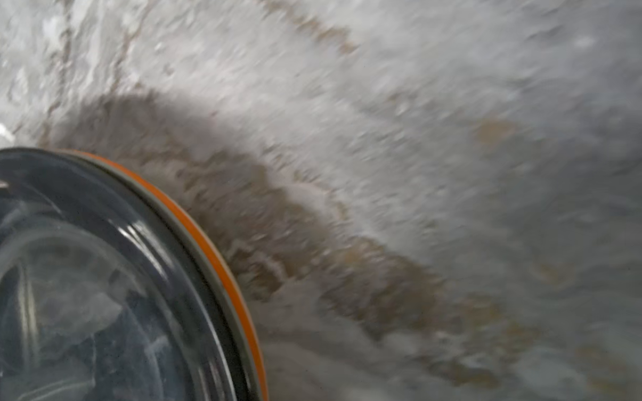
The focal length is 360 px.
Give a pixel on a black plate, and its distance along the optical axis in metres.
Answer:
[66, 354], 0.106 metres

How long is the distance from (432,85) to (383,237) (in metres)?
0.043

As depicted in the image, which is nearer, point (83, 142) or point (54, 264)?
point (54, 264)

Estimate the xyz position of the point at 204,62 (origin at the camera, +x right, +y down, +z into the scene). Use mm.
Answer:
(-42, -45, 124)

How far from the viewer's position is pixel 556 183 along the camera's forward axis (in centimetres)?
11.0

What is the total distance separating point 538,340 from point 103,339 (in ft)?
0.425

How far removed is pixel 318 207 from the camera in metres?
0.119

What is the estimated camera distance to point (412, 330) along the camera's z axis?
0.115 m

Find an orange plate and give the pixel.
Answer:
(227, 277)

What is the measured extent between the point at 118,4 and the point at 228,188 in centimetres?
7.8

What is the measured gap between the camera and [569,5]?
109mm

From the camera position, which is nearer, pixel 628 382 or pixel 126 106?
pixel 628 382

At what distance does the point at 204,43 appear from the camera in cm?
12.4

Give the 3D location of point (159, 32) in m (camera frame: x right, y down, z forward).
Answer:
(-0.059, -0.057, 0.126)

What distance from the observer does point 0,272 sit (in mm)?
107

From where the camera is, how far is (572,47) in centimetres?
10.9

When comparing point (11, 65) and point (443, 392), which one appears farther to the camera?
point (11, 65)

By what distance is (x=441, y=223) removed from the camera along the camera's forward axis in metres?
0.114

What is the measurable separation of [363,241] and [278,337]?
0.043 meters
